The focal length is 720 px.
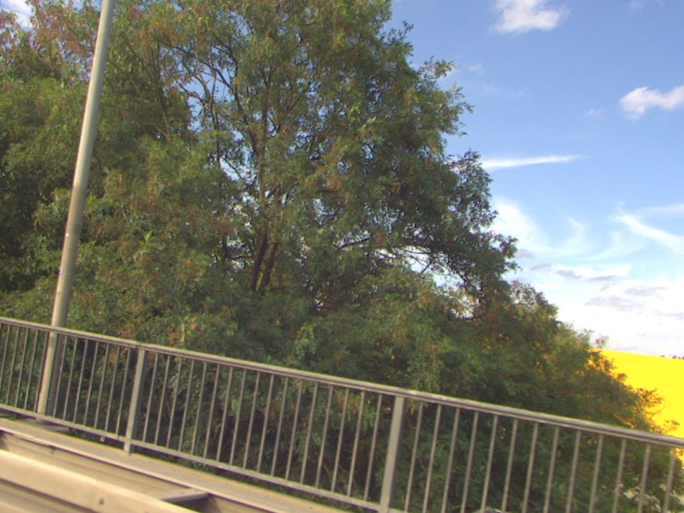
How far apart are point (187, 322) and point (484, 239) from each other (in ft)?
28.0

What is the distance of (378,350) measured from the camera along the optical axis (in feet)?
34.5

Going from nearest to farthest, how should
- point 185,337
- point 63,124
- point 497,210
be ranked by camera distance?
point 185,337 → point 63,124 → point 497,210

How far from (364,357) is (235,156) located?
29.4ft

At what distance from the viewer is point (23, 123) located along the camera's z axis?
1079 centimetres

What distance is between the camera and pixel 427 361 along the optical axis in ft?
31.0

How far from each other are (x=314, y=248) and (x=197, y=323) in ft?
11.9

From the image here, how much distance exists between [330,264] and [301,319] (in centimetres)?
141

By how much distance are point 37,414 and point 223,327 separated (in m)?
2.00

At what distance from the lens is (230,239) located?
347 inches

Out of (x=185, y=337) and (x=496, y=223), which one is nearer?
(x=185, y=337)

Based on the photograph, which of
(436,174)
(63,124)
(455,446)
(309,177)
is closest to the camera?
(63,124)

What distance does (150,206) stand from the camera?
8.74 m

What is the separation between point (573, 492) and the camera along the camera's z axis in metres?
11.8

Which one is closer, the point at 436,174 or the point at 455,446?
the point at 455,446

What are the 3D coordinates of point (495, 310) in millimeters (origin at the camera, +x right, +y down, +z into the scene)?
(2738, 955, 13247)

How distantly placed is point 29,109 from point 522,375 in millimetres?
9143

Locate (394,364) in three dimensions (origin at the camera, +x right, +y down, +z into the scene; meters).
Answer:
(0.73, 1.48, 10.23)

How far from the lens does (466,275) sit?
14.2 meters

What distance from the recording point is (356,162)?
10950 millimetres

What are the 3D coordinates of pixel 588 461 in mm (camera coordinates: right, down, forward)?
(4123, 3343, 12322)

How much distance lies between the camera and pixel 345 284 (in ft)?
37.5
